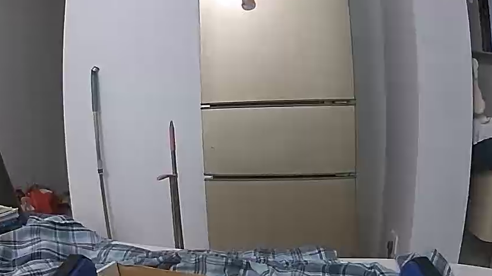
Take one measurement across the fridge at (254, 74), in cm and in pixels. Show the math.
True span ≈ 51.5 cm
Opposite edges: (201, 76), (353, 72)
Span in pixels = √((353 - 201)² + (76 - 72)²) = 152 px
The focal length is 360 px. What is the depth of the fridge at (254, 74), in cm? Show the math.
Distance = focal length · true span / span in pixels = 360 · 51.5 / 152 = 122.0 cm
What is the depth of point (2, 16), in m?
2.521
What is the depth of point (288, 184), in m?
1.222
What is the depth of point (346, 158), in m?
1.188
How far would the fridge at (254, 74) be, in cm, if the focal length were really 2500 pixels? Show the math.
Distance = focal length · true span / span in pixels = 2500 · 51.5 / 152 = 847.0 cm
